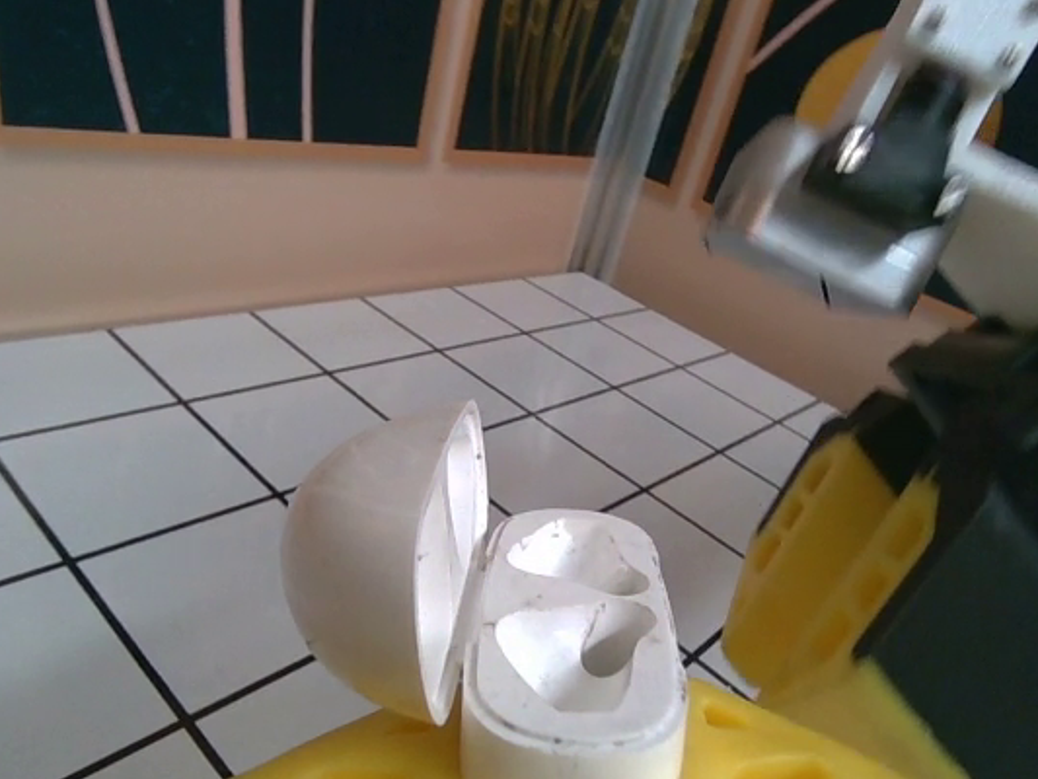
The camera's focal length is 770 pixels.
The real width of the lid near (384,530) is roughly 2.0 centimetres.
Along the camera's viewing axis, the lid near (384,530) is 6.6 centimetres out.
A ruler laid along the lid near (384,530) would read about 2.8 centimetres.
